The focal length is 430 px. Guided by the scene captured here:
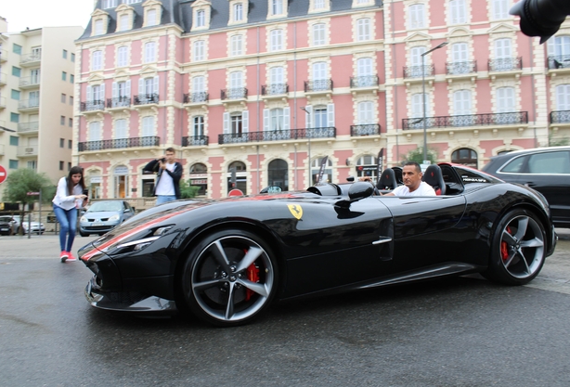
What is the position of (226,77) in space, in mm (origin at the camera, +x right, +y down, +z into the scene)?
(-4589, -9178, 33915)

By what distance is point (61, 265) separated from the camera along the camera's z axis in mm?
5312

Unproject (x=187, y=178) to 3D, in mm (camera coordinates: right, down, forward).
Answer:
(-7775, -1178, 34010)

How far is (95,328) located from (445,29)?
1208 inches

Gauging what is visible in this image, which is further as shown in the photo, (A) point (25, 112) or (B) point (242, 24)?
(A) point (25, 112)

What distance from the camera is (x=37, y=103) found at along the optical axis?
45.9 metres

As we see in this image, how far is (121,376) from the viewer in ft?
6.34

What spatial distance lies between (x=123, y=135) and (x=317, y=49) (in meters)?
16.9

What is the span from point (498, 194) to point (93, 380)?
323 centimetres

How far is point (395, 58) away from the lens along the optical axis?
1147 inches

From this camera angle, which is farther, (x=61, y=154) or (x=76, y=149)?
(x=61, y=154)

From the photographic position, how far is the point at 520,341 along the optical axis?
7.66 ft

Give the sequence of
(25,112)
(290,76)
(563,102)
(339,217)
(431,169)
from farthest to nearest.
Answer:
(25,112) → (290,76) → (563,102) → (431,169) → (339,217)

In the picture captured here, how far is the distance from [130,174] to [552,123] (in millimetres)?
30295

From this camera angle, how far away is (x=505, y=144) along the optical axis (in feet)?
89.6

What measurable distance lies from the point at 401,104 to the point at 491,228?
88.7 ft

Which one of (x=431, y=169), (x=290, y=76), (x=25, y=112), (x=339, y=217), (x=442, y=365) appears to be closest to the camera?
(x=442, y=365)

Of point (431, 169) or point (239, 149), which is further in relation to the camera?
point (239, 149)

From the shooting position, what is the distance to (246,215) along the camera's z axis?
2684 millimetres

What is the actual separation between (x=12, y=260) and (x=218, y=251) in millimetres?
4835

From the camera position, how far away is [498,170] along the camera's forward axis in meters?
7.06

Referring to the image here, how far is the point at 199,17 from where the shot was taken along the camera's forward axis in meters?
35.2

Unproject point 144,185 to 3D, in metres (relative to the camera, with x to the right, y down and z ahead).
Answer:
(-11.20, -0.66, 34.12)
